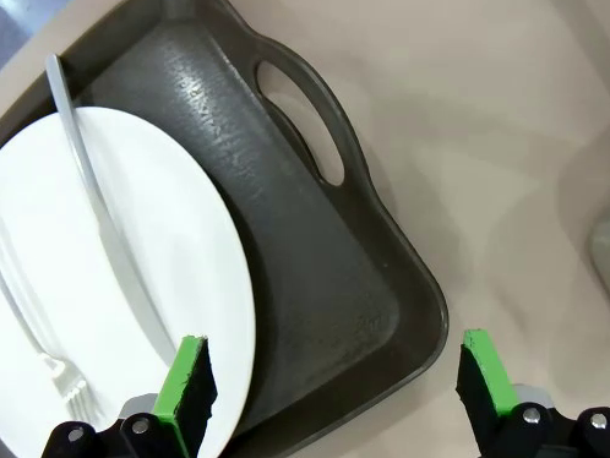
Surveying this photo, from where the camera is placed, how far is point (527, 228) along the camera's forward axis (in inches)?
8.91

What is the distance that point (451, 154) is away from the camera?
0.24 metres

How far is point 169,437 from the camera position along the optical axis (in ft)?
0.31

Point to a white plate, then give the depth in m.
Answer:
(99,277), 0.252 m

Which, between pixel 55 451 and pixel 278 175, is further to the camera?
pixel 278 175

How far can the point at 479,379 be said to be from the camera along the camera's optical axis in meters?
0.11

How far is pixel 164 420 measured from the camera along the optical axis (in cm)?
9.9

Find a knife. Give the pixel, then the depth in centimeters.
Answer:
[104,227], 24.8 centimeters

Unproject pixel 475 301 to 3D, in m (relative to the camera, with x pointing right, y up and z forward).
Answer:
(0.093, -0.040, 0.228)

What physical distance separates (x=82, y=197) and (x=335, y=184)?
0.16 meters

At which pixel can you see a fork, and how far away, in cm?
(65,377), 25.1 cm

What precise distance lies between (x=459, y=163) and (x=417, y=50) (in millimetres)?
73

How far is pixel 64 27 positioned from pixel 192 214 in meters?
0.21

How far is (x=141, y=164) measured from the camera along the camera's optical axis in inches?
9.64

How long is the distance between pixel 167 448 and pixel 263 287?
159mm

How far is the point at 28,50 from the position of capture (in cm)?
30.1

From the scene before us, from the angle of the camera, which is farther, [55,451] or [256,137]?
[256,137]

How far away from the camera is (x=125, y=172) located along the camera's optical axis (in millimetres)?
246

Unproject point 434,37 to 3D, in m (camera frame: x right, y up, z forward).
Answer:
(0.077, 0.116, 0.244)
